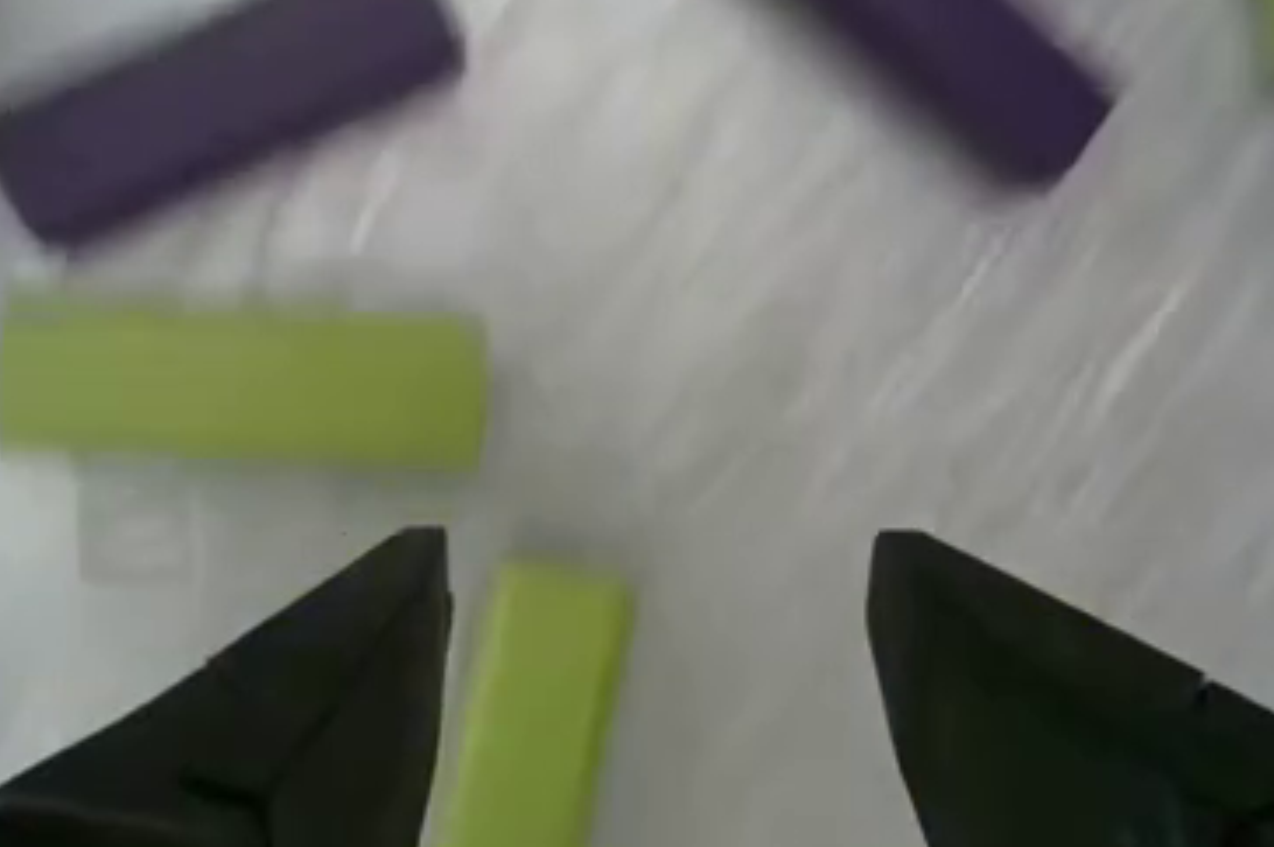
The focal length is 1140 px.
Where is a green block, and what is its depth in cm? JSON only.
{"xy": [246, 383], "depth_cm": 17.8}
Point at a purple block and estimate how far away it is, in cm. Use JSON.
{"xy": [330, 47], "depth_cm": 18.0}
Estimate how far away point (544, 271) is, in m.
0.20
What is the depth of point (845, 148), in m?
0.21
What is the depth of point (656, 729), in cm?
20.8
